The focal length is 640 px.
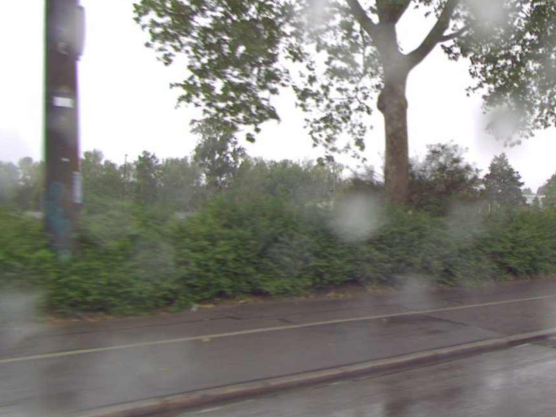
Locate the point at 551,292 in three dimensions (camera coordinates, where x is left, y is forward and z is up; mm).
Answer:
(-5192, 11467, -1553)

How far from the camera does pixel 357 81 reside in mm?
16510

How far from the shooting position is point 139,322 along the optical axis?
8.76 metres

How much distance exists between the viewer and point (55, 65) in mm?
9545

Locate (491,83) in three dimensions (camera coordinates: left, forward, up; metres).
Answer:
(-5.73, 16.49, 3.25)

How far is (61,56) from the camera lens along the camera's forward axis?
376 inches

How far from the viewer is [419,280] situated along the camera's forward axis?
12377mm

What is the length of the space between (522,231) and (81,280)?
9.14m

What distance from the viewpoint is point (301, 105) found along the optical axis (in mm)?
17638

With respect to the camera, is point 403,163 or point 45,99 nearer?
point 45,99

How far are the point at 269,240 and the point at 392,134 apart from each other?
187 inches

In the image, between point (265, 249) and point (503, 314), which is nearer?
point (503, 314)

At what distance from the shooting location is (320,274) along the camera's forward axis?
11.3 meters

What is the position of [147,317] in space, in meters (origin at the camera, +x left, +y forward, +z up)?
(1.75, 9.31, -1.45)

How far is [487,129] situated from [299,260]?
8.26 meters

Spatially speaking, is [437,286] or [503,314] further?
[437,286]

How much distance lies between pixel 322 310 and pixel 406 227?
10.5 ft

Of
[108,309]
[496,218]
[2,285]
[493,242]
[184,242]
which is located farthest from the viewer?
[496,218]

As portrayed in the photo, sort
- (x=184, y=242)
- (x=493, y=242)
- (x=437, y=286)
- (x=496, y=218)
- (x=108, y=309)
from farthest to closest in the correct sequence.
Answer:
(x=496, y=218) → (x=493, y=242) → (x=437, y=286) → (x=184, y=242) → (x=108, y=309)

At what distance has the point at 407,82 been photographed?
1425cm

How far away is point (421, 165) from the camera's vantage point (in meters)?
14.3

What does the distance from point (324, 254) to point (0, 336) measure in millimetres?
5128

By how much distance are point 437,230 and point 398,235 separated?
1.05 metres
